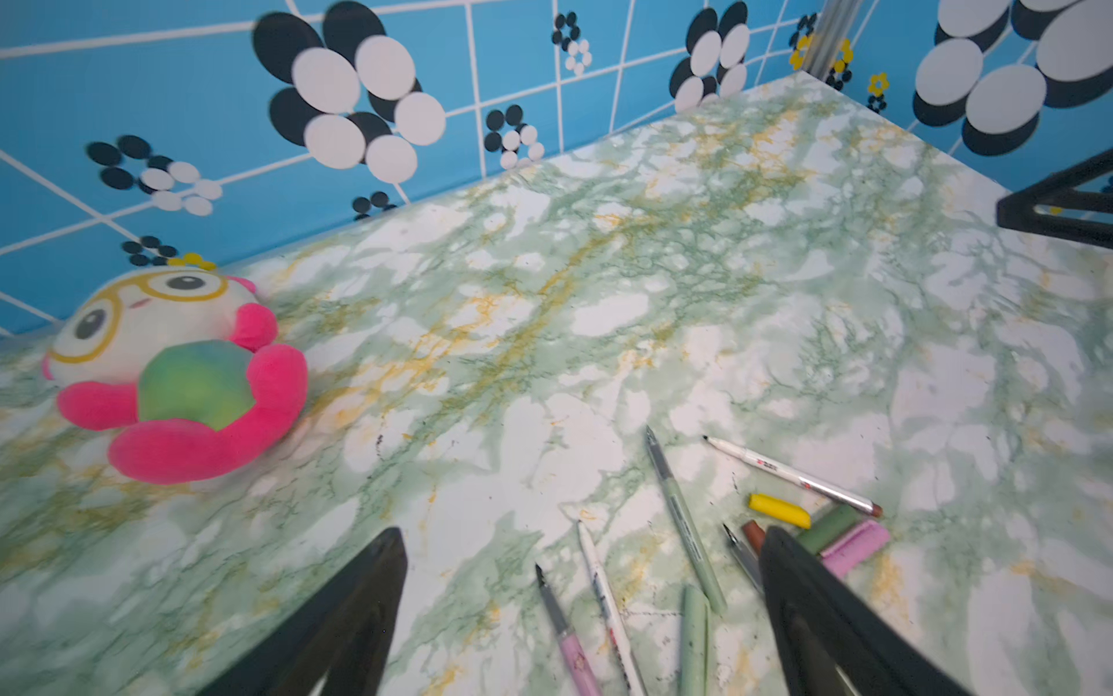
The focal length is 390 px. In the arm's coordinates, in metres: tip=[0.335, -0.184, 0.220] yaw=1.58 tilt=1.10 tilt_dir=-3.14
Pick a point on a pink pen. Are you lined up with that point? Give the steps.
Pink pen: pixel (568, 638)
Spot straight below the gripper: (574, 602)
Offset right in the picture ≈ -0.003 m
Offset up in the picture ≈ -0.018 m
Picture right, in the arm's axes = (cos(yaw), sin(yaw)) = (cos(1.58), sin(1.58)) = (-0.009, 1.000)
Picture up, in the arm's axes = (-sin(yaw), cos(yaw)) = (-1.000, -0.009)
Move = offset right × picture right + offset up × picture up = -0.003 × (-0.009, 1.000) + (-0.018) × (-1.000, -0.009) = (0.018, -0.003) m
Target = tip + move = (0.335, -0.184) + (0.018, -0.003) = (0.353, -0.187) m
Length of the move = √(0.018² + (-0.003)²) = 0.018 m
Lined up (within 0.02 m)? 0.018 < 0.02, so yes
